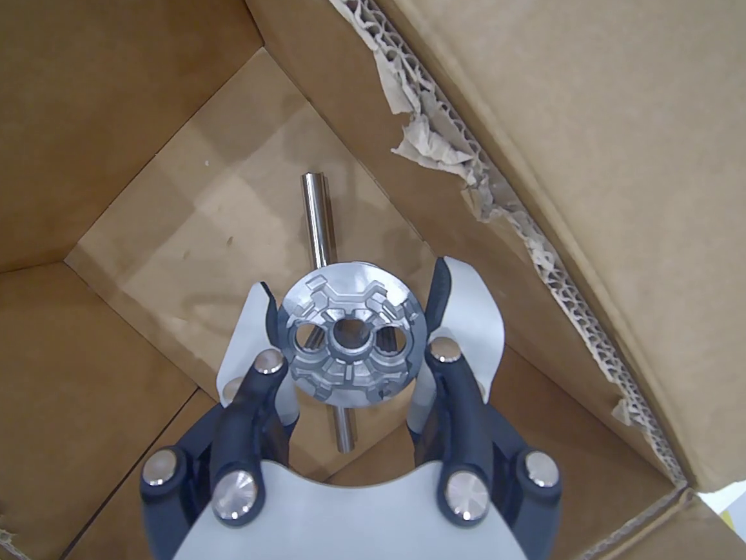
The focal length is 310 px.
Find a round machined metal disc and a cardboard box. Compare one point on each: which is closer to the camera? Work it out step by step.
Round machined metal disc: at (356, 364), depth ≈ 11.1 cm
Cardboard box: at (152, 106), depth ≈ 16.9 cm
Depths: 11.1 < 16.9
Answer: round machined metal disc
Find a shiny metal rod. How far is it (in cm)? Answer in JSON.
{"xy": [315, 198], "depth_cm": 21.7}
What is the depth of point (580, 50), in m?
0.064
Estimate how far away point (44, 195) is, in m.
0.159
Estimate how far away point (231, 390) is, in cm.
8.3
